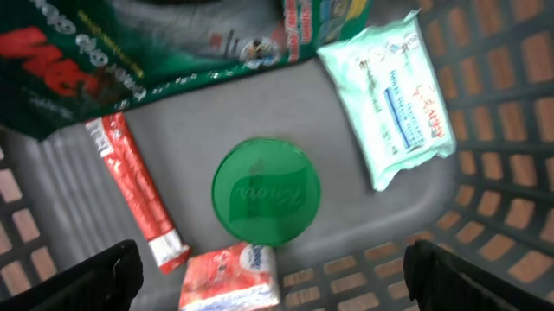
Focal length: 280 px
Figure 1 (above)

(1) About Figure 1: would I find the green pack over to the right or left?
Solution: Right.
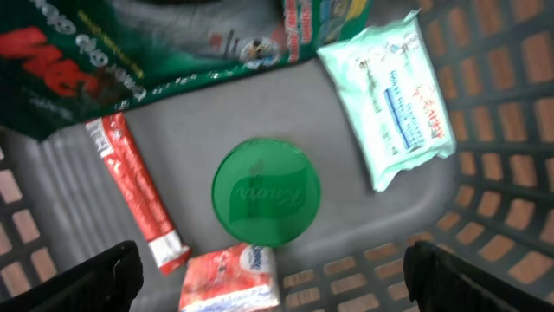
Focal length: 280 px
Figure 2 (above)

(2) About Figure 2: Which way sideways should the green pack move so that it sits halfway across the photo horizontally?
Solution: Left.
